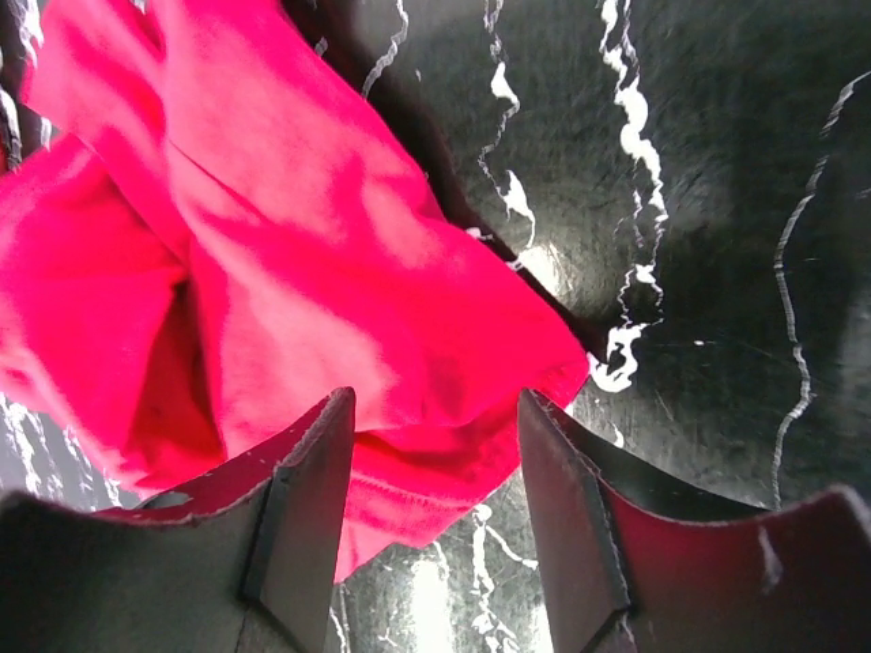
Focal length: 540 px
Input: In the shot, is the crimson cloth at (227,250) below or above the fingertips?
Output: Above
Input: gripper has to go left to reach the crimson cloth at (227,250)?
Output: Yes
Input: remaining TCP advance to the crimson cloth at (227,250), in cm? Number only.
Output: 4.6
